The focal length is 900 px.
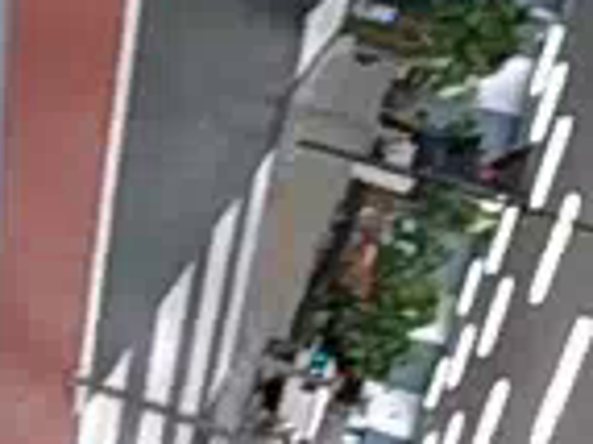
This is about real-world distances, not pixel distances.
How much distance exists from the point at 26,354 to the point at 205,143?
186.4cm

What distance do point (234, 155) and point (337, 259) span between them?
6814 mm

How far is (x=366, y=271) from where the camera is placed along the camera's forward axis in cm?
1222.2

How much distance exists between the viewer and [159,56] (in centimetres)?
366.2

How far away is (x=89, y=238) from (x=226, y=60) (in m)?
1.551

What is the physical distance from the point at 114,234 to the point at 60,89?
43.03 inches

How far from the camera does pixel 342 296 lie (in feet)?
38.849

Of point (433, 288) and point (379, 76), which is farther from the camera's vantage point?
point (433, 288)

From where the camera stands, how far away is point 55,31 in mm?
2642

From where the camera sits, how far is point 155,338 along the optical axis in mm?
5011

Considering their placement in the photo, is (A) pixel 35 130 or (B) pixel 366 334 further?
(B) pixel 366 334

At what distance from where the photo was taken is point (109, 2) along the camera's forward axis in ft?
9.741

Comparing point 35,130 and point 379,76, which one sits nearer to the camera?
point 35,130

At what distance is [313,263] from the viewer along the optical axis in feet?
37.988

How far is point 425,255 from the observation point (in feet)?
41.648

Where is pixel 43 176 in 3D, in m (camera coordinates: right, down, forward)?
(-0.832, -0.151, 2.903)

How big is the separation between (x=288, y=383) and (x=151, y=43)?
5.449 m

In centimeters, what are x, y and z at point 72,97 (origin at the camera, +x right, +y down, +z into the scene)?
(-74.3, -41.3, 291.7)

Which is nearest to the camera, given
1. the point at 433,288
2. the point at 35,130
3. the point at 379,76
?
the point at 35,130

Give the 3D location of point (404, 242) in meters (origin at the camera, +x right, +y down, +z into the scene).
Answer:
(1.482, 0.268, 12.729)

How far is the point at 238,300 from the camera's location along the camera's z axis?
7.171m

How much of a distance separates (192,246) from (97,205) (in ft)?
5.840

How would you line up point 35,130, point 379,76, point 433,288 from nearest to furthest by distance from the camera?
point 35,130 → point 379,76 → point 433,288
